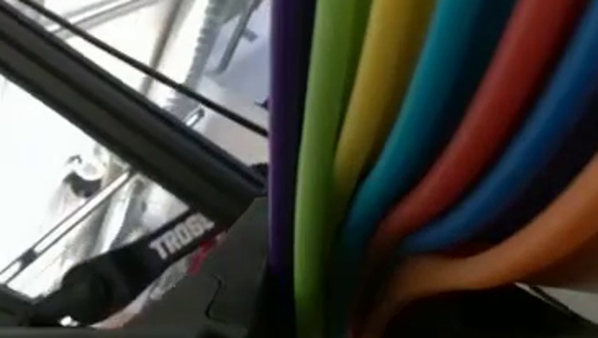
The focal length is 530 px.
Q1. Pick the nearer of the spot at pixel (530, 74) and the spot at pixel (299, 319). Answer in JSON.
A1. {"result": "spot at pixel (530, 74)"}

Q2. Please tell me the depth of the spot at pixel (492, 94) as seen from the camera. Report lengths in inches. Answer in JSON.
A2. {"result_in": 2.4}

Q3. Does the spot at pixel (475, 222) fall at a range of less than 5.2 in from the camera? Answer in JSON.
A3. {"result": true}

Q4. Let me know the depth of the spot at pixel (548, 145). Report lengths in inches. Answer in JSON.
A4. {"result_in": 2.4}

